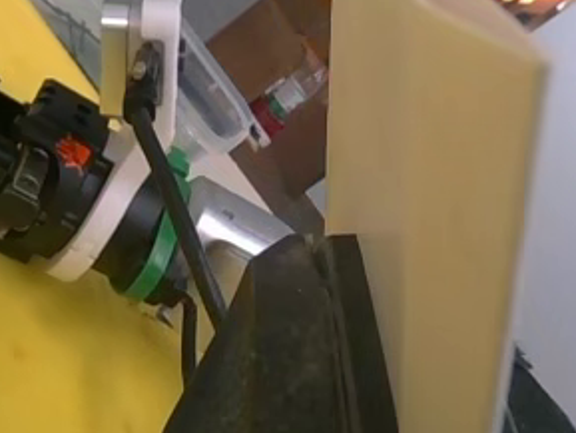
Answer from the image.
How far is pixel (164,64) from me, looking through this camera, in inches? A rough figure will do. 10 in.
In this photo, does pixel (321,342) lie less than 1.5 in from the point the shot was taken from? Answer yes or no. No.
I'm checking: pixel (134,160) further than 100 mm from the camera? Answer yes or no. Yes.
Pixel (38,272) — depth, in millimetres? 319 mm.
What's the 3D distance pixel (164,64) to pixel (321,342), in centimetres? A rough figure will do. 20 cm.
